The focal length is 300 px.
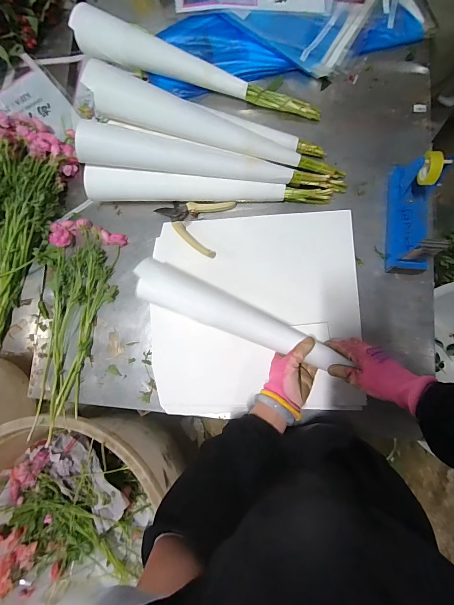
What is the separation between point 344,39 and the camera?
0.643 metres

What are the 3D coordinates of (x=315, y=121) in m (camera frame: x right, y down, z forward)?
(0.185, -0.377, 0.632)

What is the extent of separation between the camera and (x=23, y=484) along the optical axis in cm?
104.1

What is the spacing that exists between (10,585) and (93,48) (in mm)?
1563

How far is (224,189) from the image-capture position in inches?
23.80

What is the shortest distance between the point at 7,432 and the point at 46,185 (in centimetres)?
67.4

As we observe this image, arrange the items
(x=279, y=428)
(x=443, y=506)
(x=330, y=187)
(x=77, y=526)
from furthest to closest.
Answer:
(x=443, y=506) > (x=77, y=526) > (x=330, y=187) > (x=279, y=428)

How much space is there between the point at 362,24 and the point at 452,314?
1041 millimetres

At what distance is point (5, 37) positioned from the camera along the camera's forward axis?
72.1cm

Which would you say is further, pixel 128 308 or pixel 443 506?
pixel 443 506

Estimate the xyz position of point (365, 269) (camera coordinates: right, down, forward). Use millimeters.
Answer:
(267, -63, 587)

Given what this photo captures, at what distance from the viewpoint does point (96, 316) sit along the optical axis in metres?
0.630

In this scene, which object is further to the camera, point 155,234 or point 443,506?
point 443,506

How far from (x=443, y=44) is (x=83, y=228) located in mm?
860

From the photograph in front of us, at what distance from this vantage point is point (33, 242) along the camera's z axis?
0.657m

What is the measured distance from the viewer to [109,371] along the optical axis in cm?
61.3

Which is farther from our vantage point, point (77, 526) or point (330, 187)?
point (77, 526)

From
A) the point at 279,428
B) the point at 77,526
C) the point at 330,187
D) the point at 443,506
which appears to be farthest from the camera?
the point at 443,506

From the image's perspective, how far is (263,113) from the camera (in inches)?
26.03

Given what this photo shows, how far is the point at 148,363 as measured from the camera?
23.98 inches

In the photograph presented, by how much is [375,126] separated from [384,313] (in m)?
0.395

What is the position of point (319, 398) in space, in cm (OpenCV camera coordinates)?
(16.9, 17.5, 55.3)

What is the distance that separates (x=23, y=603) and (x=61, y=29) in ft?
5.589
